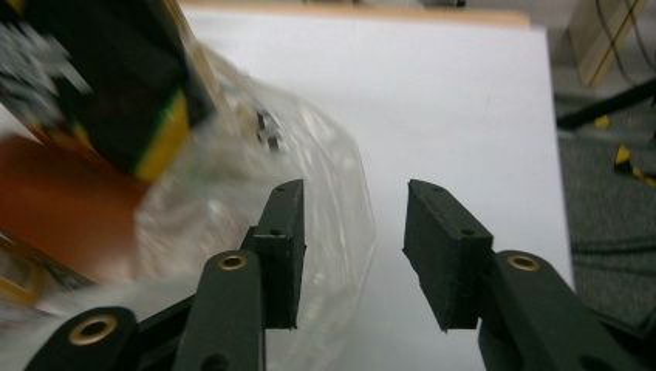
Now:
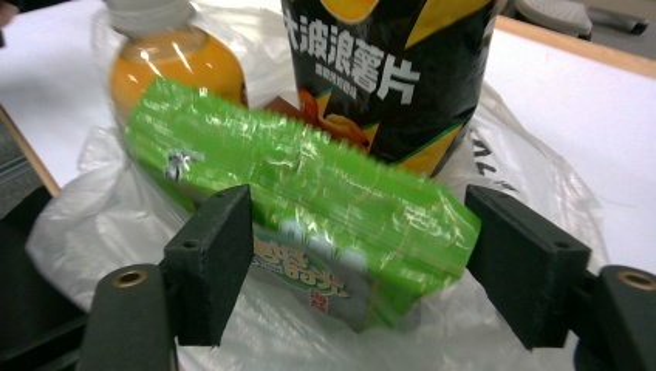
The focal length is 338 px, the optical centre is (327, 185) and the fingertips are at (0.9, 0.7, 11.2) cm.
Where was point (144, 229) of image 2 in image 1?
out of view
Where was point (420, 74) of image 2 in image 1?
[59, 41]
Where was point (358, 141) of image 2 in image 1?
[86, 153]
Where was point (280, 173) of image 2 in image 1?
out of view
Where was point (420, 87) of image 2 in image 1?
[79, 60]
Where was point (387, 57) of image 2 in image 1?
[10, 28]
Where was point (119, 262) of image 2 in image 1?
out of view
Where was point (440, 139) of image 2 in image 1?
[169, 119]
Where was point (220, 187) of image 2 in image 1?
out of view
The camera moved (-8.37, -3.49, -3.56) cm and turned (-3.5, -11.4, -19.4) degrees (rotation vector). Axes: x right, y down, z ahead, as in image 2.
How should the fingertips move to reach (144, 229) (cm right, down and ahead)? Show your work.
Same point in image 1: out of view, so can't triangulate
Depth by eye: about 23.4 cm
Right of the camera = (x - centre x) * depth / focal length = (144 - 327) * 23.4 / 338 = -12.7 cm
Down from the camera = (y - centre y) * depth / focal length = (229 - 185) * 23.4 / 338 = 3.0 cm
Offset = (right, down, depth) - fingertips = (-12.7, 3.0, 23.4) - (0.9, 0.7, 11.2) = (-13.6, 2.3, 12.2) cm
Between the fingers? no
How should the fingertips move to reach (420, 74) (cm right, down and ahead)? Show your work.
Same point in image 1: (59, 41)
Lens distortion: small
Corrected for the turn = (59, 41) rotated by (3.5, 11.4, 19.4) degrees = (205, -31)
Parallax in x = 205 - 420 = -215 px
Pixels from centre = 205 - 327 = -122 px
Depth = (focal length * move right - pixels from centre * move ahead) / parallax = (338 * (-8.37) - (-122) * (-3.56)) / (-215) = (-2829.06 - 434.32) / (-215) = -3263.38 / (-215) = 15.2 cm
Right of the camera = (x - centre x) * depth / focal length = (420 - 327) * 15.2 / 338 = 4.2 cm
Down from the camera = (y - centre y) * depth / focal length = (74 - 185) * 15.2 / 338 = -5.0 cm
Offset = (right, down, depth) - fingertips = (4.2, -5.0, 15.2) - (0.9, 0.7, 11.2) = (3.3, -5.7, 4.0) cm
Between the fingers? no
